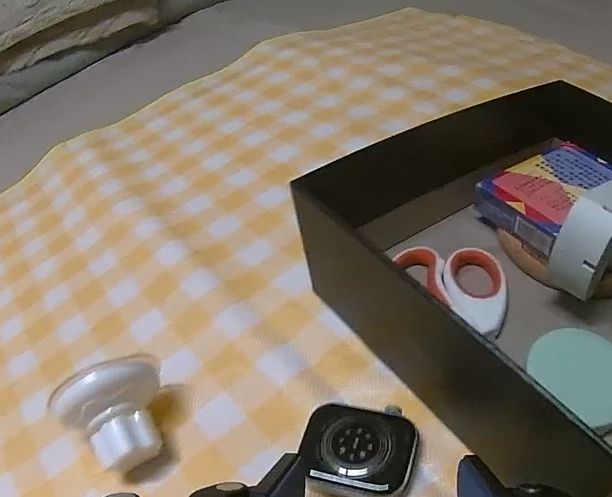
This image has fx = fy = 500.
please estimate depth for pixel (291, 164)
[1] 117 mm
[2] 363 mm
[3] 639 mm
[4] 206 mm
[2]
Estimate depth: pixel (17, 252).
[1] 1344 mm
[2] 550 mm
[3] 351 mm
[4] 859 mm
[3]
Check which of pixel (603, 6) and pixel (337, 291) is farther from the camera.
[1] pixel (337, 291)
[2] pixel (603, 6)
[2]
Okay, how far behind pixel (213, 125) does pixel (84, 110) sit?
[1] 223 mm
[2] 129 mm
[2]
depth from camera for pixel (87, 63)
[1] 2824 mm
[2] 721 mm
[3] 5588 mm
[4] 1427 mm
[2]
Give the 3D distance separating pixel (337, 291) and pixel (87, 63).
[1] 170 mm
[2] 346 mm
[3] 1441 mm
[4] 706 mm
[4]
